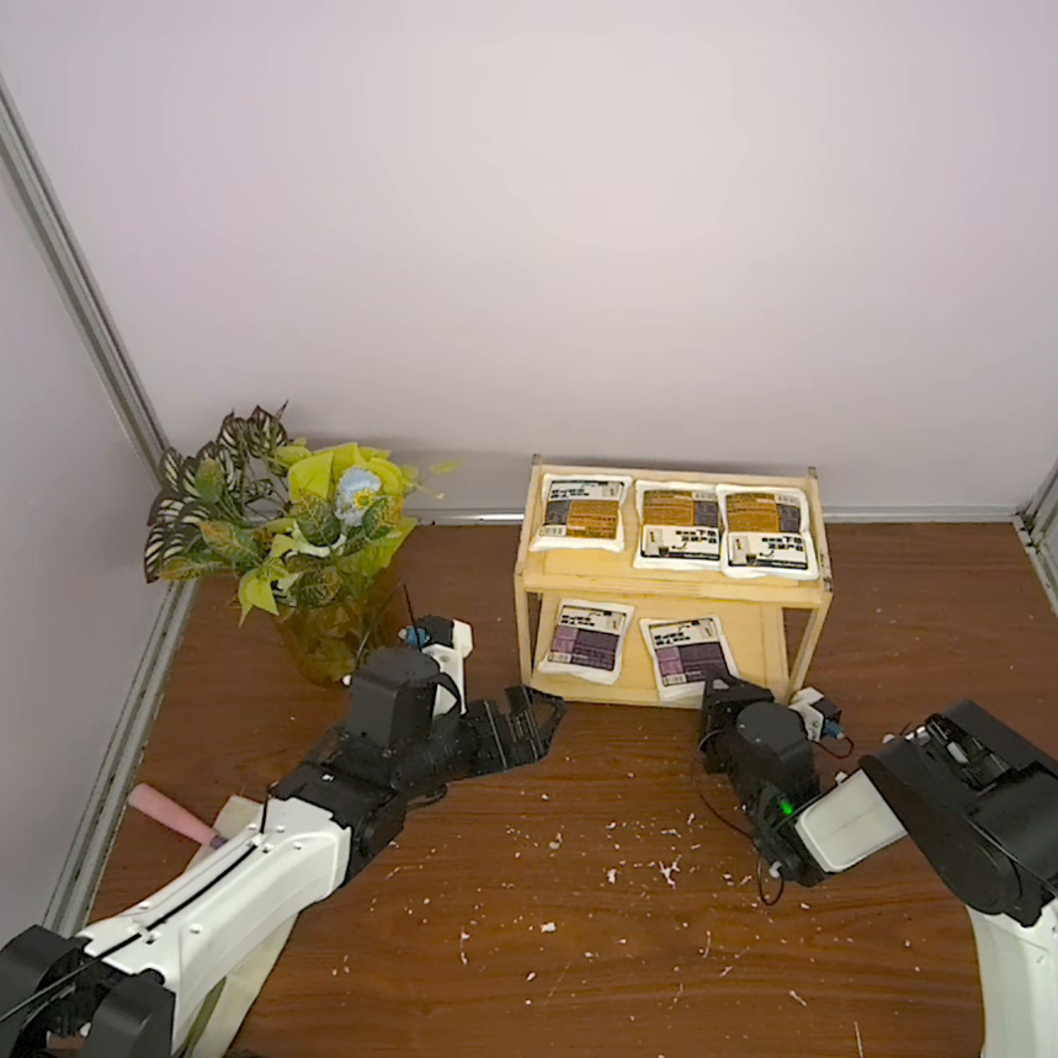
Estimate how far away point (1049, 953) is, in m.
0.581
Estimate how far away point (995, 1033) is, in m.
0.644
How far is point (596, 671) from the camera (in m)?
1.046
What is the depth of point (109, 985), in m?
0.457
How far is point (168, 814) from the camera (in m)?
0.942
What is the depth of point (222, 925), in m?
0.499
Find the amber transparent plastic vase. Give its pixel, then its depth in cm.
(333, 623), 107.9 cm
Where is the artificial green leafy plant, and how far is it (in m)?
(270, 512), 1.007 m
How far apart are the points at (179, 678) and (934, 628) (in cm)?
94.5
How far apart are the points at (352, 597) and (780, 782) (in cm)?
53.2
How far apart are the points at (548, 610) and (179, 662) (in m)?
0.475
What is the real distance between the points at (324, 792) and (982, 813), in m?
0.441
